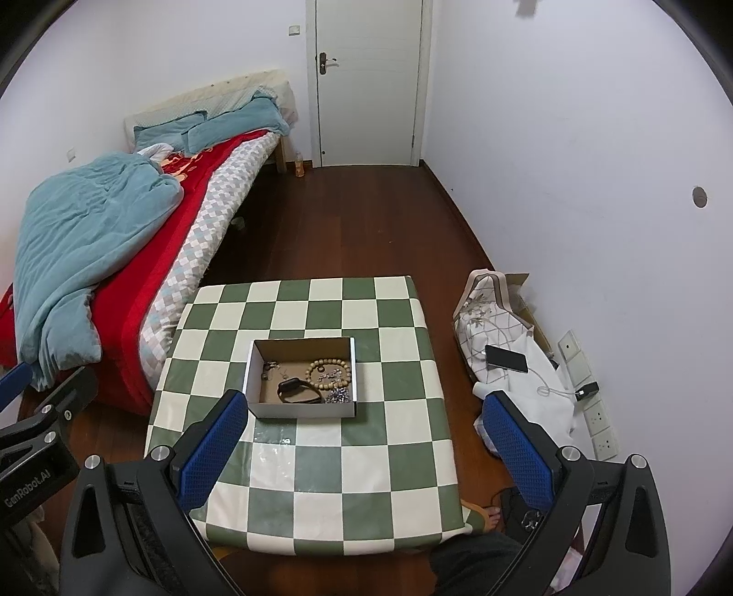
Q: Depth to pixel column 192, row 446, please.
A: 7.1 cm
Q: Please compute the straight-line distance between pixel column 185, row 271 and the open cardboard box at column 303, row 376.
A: 49.8 cm
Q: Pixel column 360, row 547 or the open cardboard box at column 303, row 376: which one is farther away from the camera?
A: the open cardboard box at column 303, row 376
